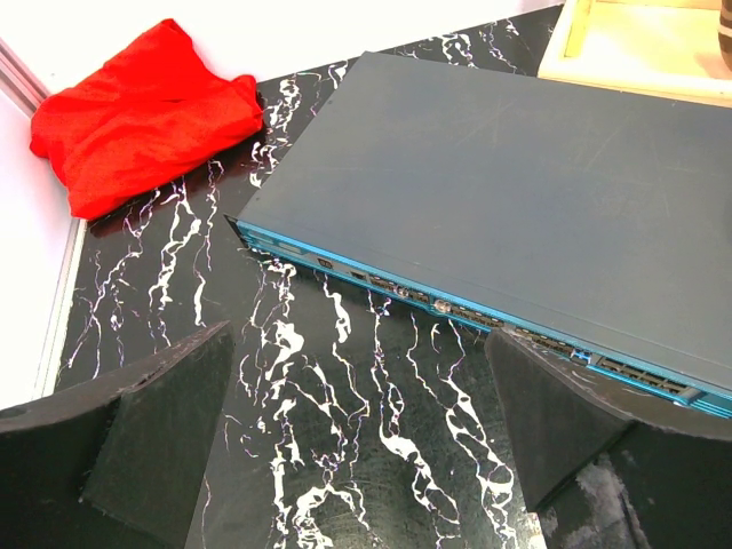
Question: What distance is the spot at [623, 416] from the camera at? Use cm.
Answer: 7.5 cm

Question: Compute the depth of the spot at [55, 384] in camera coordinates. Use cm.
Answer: 43.2 cm

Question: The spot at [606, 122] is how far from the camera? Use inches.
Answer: 17.1 in

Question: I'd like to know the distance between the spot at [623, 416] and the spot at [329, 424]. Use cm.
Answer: 31.9 cm

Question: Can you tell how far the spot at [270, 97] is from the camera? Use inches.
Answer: 24.1 in

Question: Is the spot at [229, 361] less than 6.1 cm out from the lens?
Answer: no

